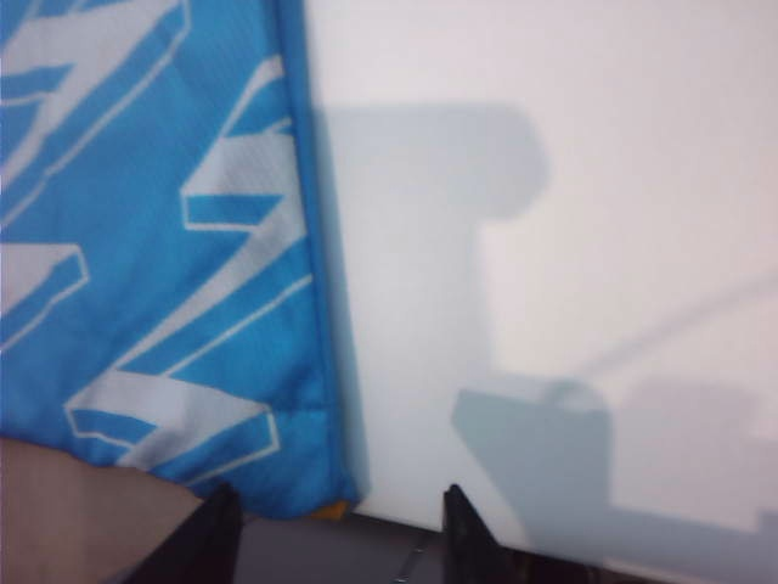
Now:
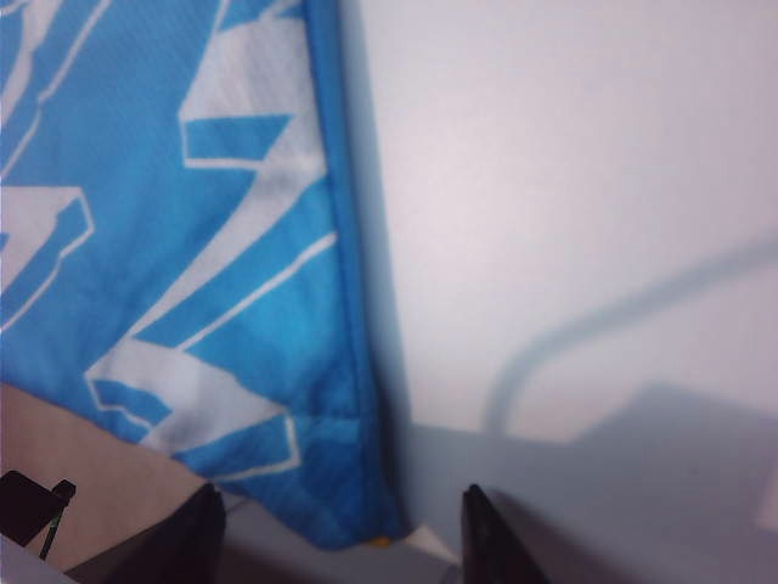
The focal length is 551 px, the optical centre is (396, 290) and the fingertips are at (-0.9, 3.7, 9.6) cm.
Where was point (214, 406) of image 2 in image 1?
[198, 417]
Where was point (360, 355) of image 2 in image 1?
[328, 362]
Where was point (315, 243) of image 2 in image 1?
[296, 282]
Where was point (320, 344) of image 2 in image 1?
[299, 353]
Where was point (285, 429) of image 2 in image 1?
[267, 423]
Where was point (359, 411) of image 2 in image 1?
[327, 403]
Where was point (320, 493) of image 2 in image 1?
[295, 469]
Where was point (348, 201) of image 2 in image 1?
[321, 254]
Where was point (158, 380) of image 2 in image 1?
[141, 403]
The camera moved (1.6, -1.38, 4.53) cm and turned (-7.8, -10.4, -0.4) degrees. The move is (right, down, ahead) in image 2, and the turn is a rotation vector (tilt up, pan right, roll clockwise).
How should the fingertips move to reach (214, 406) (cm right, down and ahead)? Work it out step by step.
Same point in image 1: (198, 417)
Lens distortion: small
With the camera's turn undone = (198, 417) rotated by (7.8, 10.4, 0.4) degrees = (308, 335)
Parallax in x = 308 - 214 = 94 px
Pixels from centre = 308 - 396 = -88 px
Depth = (focal length × move right - pixels from centre × move ahead) / parallax = (551 × 1.6 - (-88) × 4.53) / 94 = (881.6 - (-398.64)) / 94 = 1280.24 / 94 = 13.6 cm
Right of the camera = (x - centre x) × depth / focal length = (214 - 396) × 13.6 / 551 = -4.5 cm
Down from the camera = (y - centre y) × depth / focal length = (406 - 290) × 13.6 / 551 = 2.9 cm
From the fingertips = (right, down, depth) - fingertips = (-4.5, 2.9, 13.6) - (-0.9, 3.7, 9.6) = (-3.6, -0.8, 4.0) cm
Would the fingertips close on that exact spot? no
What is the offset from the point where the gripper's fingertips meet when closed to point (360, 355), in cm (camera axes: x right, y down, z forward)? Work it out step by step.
Same point in image 1: (328, 362)
Lens distortion: small
With the camera's turn undone = (328, 362) rotated by (7.8, 10.4, 0.4) degrees = (428, 286)
Parallax in y = 286 - 355 = -69 px
Pixels from centre = 286 - 290 = -4 px
Depth = (focal length × move down - pixels from centre × move ahead) / parallax = (551 × (-1.38) - (-4) × 4.53) / (-69) = (-760.38 - (-18.12)) / (-69) = -742.26 / (-69) = 10.8 cm
Right of the camera = (x - centre x) × depth / focal length = (360 - 396) × 10.8 / 551 = -0.7 cm
Down from the camera = (y - centre y) × depth / focal length = (355 - 290) × 10.8 / 551 = 1.3 cm
From the fingertips = (right, down, depth) - fingertips = (-0.7, 1.3, 10.8) - (-0.9, 3.7, 9.6) = (0.2, -2.4, 1.2) cm
Would the fingertips close on that exact spot? no
